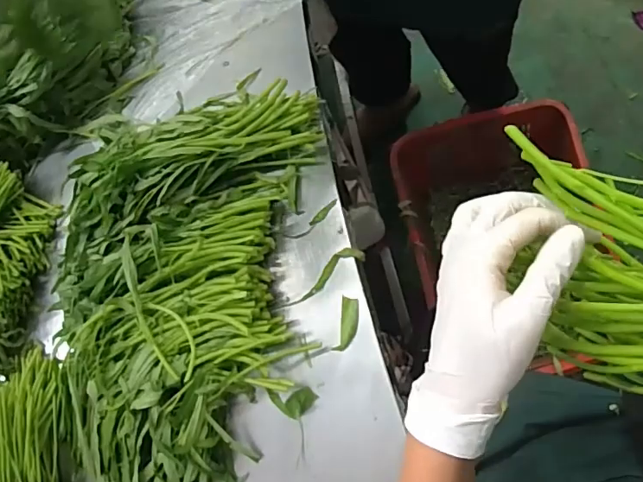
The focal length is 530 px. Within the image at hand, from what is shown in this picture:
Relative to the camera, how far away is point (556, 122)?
1.090 meters

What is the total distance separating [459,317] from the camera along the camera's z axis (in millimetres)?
260

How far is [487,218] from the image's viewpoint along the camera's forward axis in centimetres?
28.7

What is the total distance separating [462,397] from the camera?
0.832ft

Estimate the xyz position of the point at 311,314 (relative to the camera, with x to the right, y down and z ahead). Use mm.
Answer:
(-12, 79, 591)

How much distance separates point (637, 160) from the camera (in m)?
1.252

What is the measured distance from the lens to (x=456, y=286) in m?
0.272

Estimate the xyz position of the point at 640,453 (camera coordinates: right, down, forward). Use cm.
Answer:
(25.5, 17.5, 35.1)

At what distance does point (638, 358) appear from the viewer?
23.0 centimetres

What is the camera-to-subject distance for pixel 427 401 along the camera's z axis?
26.9 centimetres

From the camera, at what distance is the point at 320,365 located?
0.576 metres
